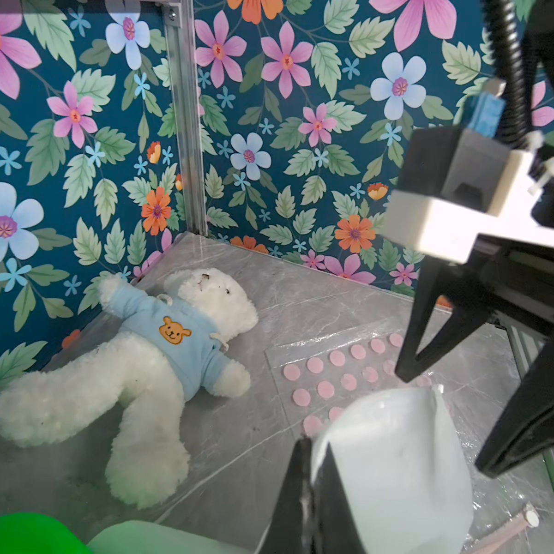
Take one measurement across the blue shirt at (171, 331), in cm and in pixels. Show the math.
Real size: about 16.4 cm
Opposite edges: (129, 285), (216, 380)
Size in pixels = sqrt((216 - 129)^2 + (380 - 285)^2) = 129 px
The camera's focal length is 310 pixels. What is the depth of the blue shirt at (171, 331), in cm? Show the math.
Depth = focal length * real size / size in pixels = 310 * 16.4 / 129 = 39.4 cm
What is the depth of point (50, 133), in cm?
37.8
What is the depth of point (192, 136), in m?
0.612
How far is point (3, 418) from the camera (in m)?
0.268
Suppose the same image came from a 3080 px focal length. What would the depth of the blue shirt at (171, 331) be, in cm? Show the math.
Depth = focal length * real size / size in pixels = 3080 * 16.4 / 129 = 391.6 cm
